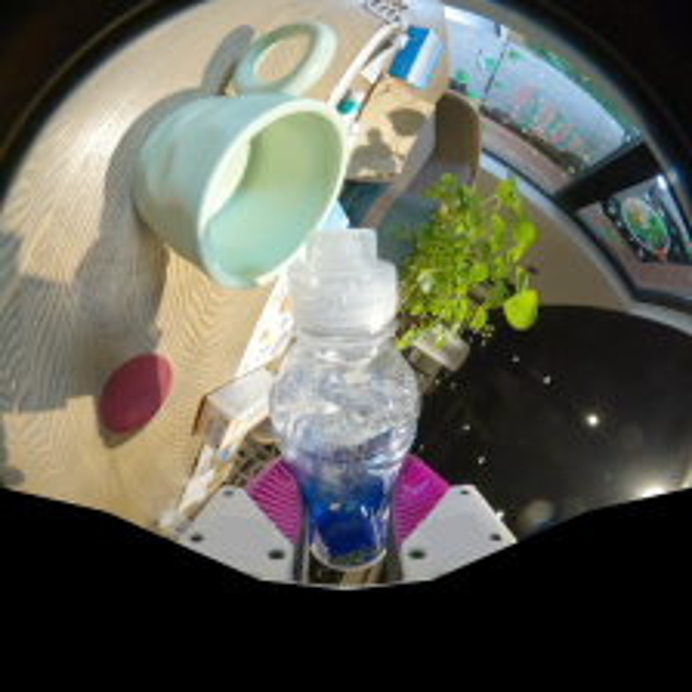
Which one is deeper in the image, the spot at pixel (x=455, y=230) or the spot at pixel (x=149, y=254)?
Answer: The spot at pixel (x=455, y=230) is further away.
For this image, is the camera closer to the spot at pixel (x=539, y=214) or not, when compared with the pale green mug at (x=242, y=171)?
Answer: No
What's farther from the viewpoint: the spot at pixel (x=514, y=471) or the spot at pixel (x=239, y=273)?
Answer: The more distant is the spot at pixel (x=514, y=471).
